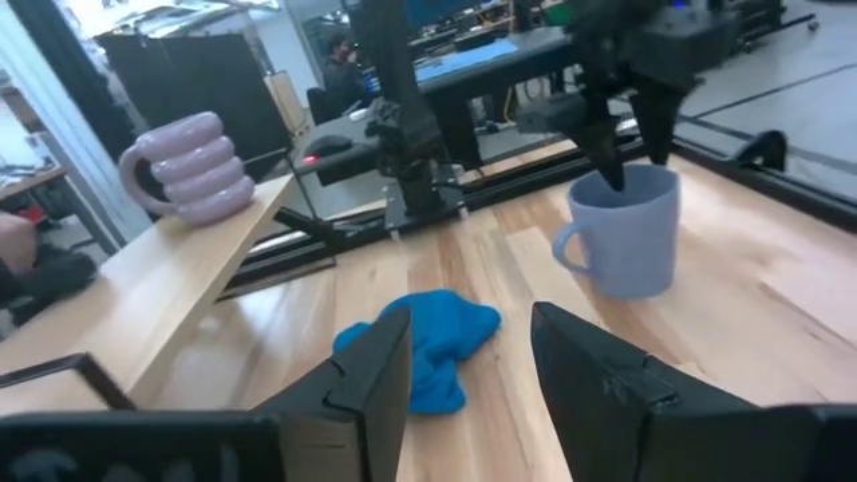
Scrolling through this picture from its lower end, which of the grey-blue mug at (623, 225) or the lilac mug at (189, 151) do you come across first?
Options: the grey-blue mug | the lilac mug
the grey-blue mug
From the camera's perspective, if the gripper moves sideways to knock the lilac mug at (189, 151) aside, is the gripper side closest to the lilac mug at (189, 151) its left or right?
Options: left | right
left
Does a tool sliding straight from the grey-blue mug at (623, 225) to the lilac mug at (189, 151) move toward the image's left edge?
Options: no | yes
yes
